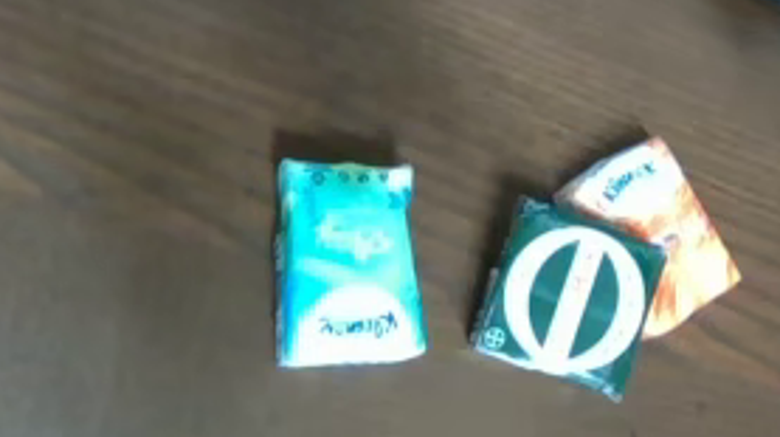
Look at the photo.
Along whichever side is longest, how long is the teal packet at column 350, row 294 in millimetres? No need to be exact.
72
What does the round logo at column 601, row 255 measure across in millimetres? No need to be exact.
56
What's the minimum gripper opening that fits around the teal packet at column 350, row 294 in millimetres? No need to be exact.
49
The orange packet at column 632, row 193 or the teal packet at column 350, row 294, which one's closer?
teal packet
